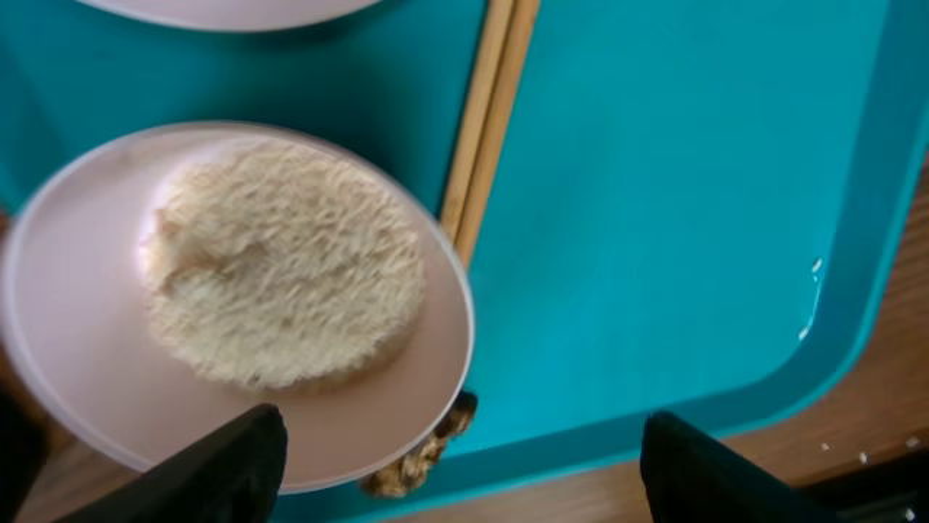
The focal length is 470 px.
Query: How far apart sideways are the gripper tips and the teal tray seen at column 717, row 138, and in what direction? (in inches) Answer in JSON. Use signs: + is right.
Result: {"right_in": 3.7}
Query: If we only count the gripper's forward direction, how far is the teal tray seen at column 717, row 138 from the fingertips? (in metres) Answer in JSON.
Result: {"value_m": 0.105}
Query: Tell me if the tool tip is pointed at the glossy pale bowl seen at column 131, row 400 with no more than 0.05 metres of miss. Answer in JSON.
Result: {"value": false}
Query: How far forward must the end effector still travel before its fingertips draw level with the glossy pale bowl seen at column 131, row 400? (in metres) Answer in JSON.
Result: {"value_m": 0.043}
